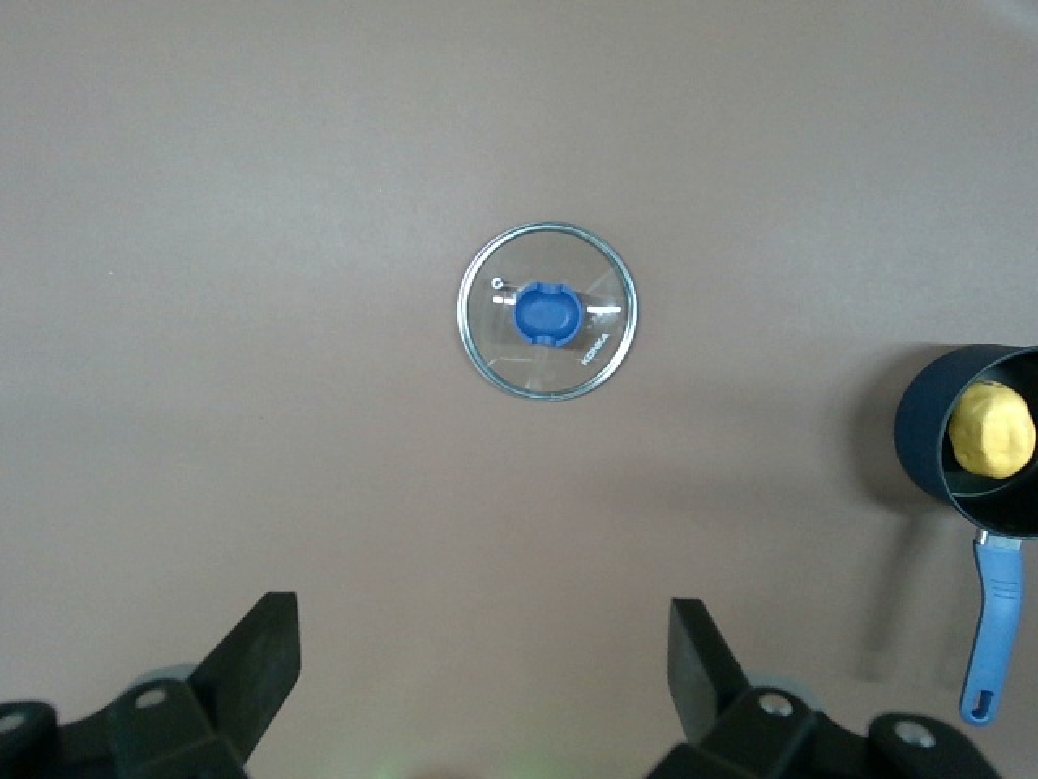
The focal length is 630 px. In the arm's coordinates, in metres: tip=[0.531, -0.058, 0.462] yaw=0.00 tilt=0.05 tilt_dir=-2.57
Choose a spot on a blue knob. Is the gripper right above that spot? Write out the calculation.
Blue knob: pixel (549, 312)
Spot straight below the gripper: (533, 405)
Offset right in the picture: about 0.017 m
Offset up in the picture: about 0.090 m
Picture right, in the arm's axes = (cos(yaw), sin(yaw)) = (cos(0.00), sin(0.00)) = (1.000, 0.000)
Picture up, in the arm's axes = (-sin(yaw), cos(yaw)) = (0.000, 1.000)
Move = offset right * picture right + offset up * picture up = 0.017 * (1.000, 0.000) + 0.090 * (0.000, 1.000) = (0.017, 0.090) m
Target = tip + move = (0.531, -0.058) + (0.017, 0.090) = (0.548, 0.032) m
Length of the move = sqrt(0.017^2 + 0.090^2) = 0.092 m
Lined up (within 0.02 m)? 0.092 >= 0.02, so no
